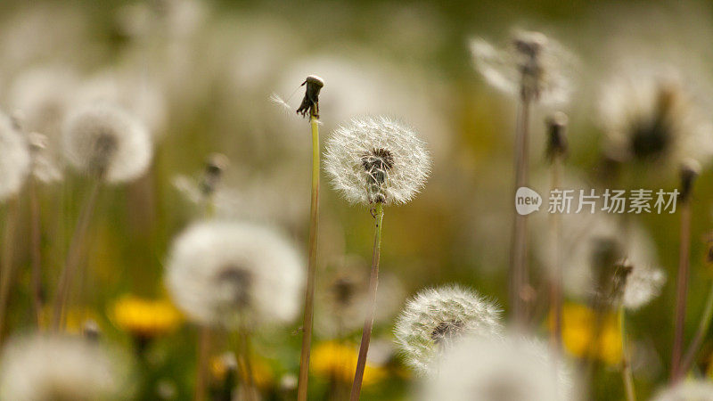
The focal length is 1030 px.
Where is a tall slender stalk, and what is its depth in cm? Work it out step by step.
Position in the image: (520, 219)
Endpoints: (519, 323), (524, 94)
Size in pixels = √((524 - 519)² + (323 - 94)²) = 229 px
Actual size ≈ 8.6 cm
Distance = focal length · actual size / size in pixels = 1030 · 8.6 / 229 = 38.7 cm
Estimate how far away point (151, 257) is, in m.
0.594
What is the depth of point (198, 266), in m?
0.376
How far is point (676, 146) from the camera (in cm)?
42.6
